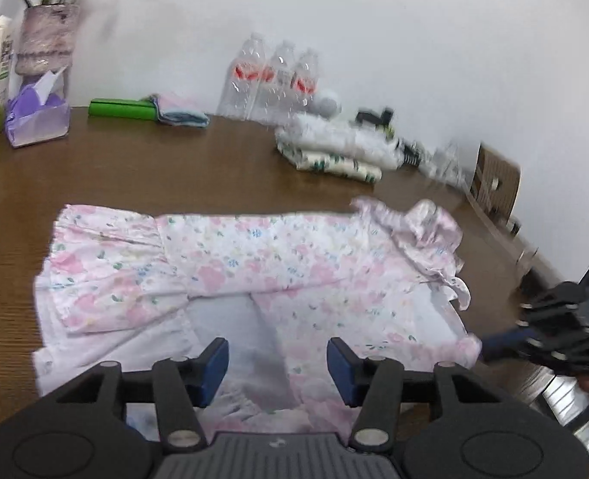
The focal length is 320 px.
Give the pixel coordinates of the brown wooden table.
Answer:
(3, 215)

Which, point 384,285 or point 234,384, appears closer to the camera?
point 234,384

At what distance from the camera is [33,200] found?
0.27 m

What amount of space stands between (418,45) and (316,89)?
358 mm

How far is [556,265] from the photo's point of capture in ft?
3.50

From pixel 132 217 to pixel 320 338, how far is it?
20.4 centimetres

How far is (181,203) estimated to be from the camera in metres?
0.36

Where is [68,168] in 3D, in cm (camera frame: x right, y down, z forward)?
(-29.5, -9.9, 34.0)

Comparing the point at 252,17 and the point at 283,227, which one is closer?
the point at 283,227

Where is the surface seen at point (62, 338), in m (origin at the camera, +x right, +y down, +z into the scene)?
(-0.152, 0.062, 0.163)

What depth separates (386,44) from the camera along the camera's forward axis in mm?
760

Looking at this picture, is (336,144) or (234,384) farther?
(336,144)

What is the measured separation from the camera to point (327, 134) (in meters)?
0.53

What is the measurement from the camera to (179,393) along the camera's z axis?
71 mm

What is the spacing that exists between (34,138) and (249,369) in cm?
47.7

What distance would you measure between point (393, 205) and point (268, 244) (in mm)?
358

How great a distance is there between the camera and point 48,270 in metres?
0.20

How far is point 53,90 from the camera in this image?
1.250 ft
